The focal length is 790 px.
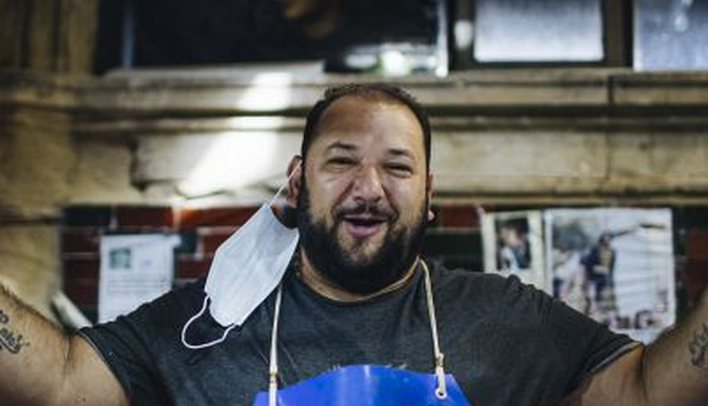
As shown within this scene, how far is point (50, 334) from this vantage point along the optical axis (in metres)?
1.70

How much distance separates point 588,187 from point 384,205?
1549 millimetres

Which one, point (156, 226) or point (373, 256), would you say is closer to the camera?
point (373, 256)

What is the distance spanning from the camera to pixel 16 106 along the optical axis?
3.15 metres

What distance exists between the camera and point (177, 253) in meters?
3.09

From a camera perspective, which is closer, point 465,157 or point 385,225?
point 385,225

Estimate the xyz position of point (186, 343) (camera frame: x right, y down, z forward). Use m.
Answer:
(-0.39, 0.32, 1.78)

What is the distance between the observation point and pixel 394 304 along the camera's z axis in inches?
72.1

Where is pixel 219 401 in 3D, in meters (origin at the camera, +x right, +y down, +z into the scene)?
(-0.30, 0.44, 1.71)

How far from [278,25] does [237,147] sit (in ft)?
2.20

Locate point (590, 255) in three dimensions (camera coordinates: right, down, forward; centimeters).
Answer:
(89, 20, 299)

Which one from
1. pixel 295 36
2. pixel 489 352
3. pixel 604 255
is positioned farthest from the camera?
pixel 295 36

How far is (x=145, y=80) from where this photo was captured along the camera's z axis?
323 cm

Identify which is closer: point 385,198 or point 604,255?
point 385,198

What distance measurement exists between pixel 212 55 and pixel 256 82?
46cm

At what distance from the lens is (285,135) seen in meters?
3.20

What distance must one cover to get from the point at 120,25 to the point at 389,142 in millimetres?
2216

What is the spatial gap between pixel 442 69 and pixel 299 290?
1823 mm

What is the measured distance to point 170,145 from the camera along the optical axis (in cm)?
323

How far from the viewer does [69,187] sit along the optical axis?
3227mm

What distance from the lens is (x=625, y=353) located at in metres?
1.76

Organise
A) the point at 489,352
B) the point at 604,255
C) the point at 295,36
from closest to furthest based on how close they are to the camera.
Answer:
the point at 489,352 → the point at 604,255 → the point at 295,36

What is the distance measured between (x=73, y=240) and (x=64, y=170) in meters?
0.31
